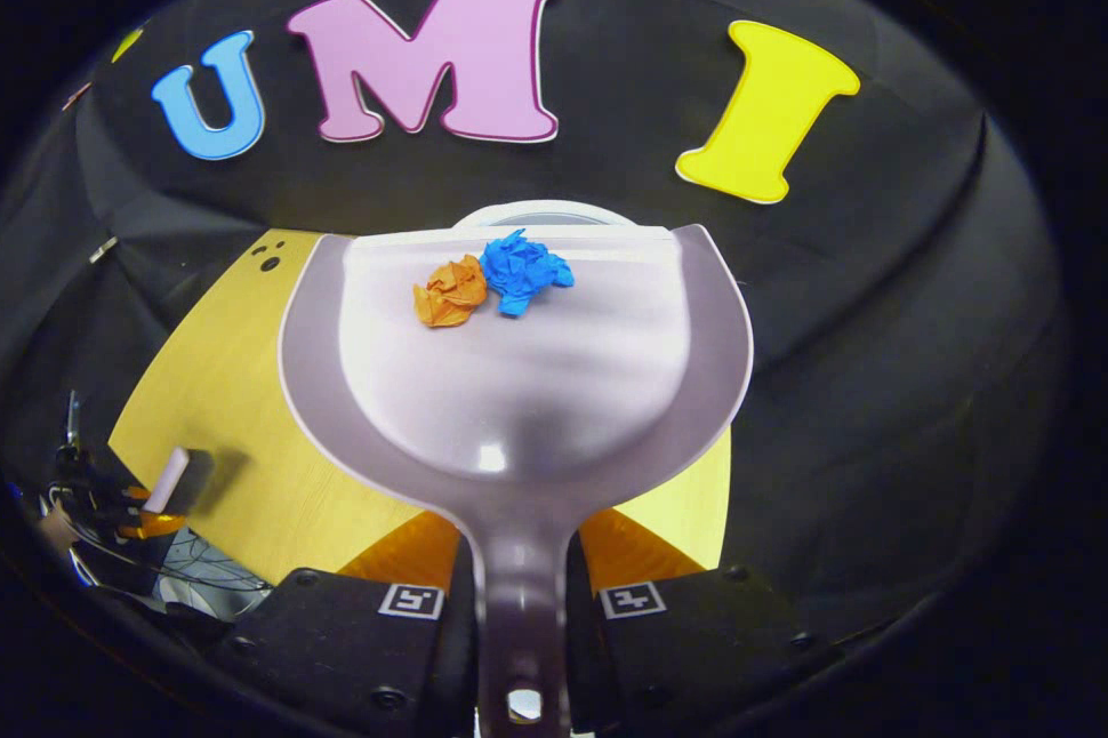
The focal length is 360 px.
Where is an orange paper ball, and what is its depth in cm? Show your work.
Pixel: (449, 294)
Edge pixels: (414, 310), (486, 280)
Size in pixels = √((486 − 414)² + (310 − 280)²) = 78 px
Real size ≈ 3.8 cm
Depth = focal length × real size ÷ size in pixels = 360 × 3.8 ÷ 78 = 17.5 cm
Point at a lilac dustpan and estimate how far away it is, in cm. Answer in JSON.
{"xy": [518, 374], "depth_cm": 16.2}
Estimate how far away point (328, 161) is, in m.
0.39
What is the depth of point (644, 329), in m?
0.16
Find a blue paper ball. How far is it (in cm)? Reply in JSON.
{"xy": [527, 270], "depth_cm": 16.6}
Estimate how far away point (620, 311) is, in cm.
16.8
